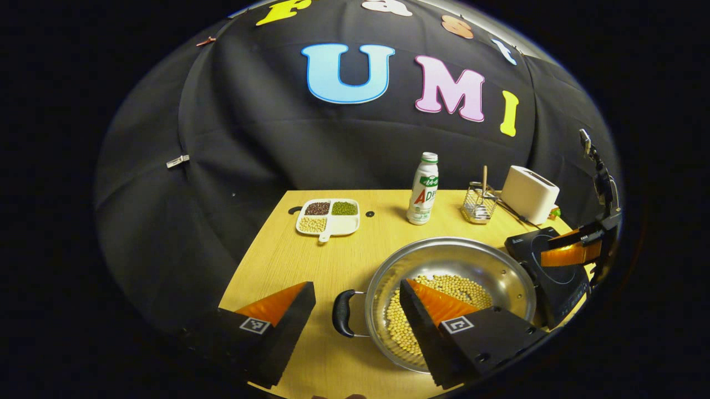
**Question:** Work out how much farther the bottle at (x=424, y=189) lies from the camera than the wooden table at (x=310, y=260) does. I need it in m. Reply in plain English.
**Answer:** Depth-wise, the bottle at (x=424, y=189) exceeds the wooden table at (x=310, y=260) by 0.062 meters.

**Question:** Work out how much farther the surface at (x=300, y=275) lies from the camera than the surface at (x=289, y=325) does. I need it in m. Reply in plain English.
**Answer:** Depth-wise, the surface at (x=300, y=275) exceeds the surface at (x=289, y=325) by 0.218 meters.

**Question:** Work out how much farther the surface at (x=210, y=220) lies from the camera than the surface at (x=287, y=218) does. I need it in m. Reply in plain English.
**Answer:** Depth-wise, the surface at (x=210, y=220) exceeds the surface at (x=287, y=218) by 0.072 meters.

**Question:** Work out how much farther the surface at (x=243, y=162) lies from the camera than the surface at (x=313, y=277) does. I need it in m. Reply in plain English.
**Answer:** Depth-wise, the surface at (x=243, y=162) exceeds the surface at (x=313, y=277) by 0.240 meters.

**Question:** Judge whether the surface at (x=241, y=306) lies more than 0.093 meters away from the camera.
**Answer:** yes

